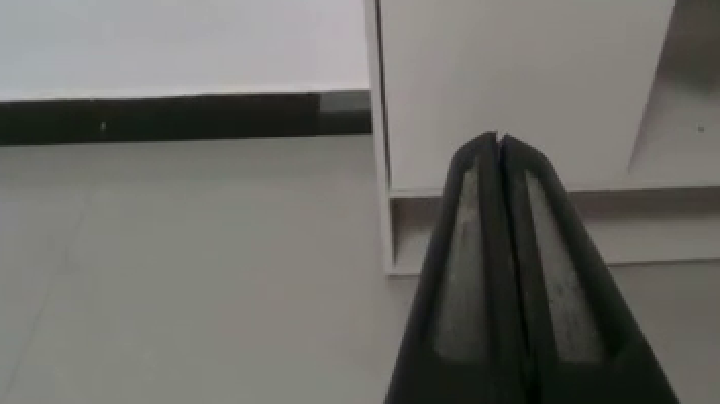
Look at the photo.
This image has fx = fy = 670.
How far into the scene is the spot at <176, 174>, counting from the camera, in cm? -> 96.1cm
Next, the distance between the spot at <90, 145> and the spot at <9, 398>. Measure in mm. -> 374mm
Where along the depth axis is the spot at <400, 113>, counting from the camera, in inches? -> 24.1in
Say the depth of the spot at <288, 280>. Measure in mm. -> 831mm
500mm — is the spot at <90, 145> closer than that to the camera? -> No
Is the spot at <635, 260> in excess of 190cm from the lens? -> No
